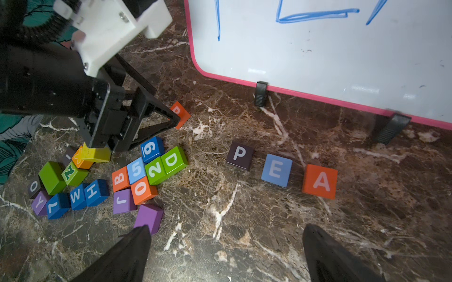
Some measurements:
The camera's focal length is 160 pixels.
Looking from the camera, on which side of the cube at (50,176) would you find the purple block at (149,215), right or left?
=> right
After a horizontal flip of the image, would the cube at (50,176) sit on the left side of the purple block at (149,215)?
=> no
